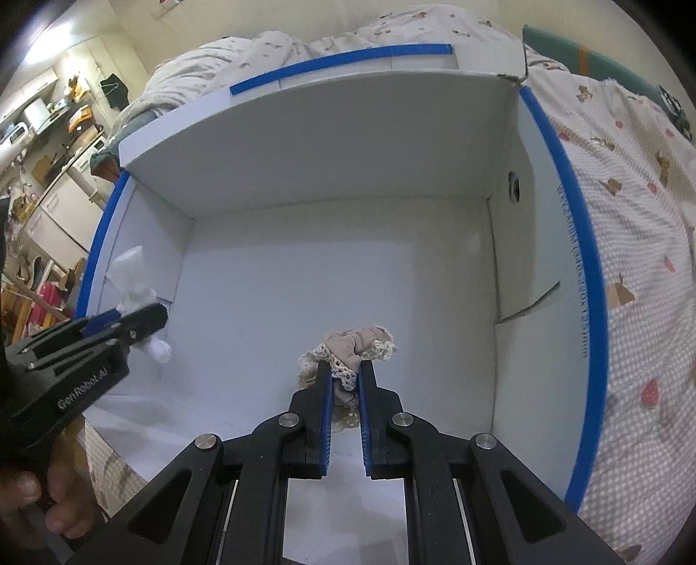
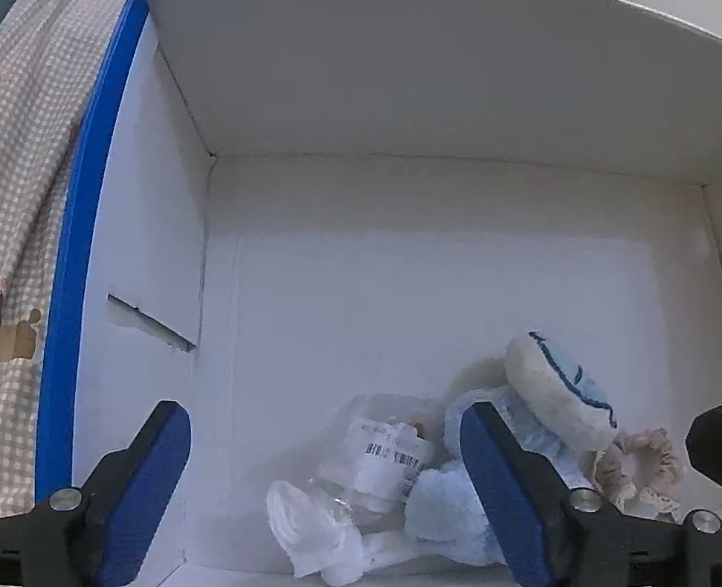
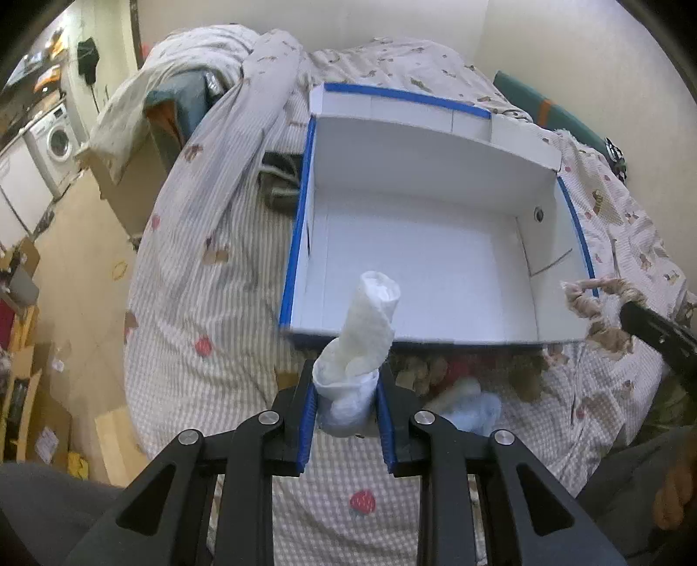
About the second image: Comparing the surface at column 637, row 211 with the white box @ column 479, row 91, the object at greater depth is the surface at column 637, row 211.
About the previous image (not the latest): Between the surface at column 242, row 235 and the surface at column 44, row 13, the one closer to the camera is the surface at column 242, row 235.
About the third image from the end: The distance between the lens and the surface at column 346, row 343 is 11.9cm.
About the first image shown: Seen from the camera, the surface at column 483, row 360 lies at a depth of 17.0cm.
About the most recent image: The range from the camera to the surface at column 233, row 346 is 26.5cm.
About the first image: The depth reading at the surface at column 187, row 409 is 21.1cm.
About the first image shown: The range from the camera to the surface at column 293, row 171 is 19.6cm.
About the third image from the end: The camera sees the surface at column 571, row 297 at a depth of 7.6cm.
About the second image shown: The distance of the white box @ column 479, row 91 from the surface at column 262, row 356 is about 15.9cm.
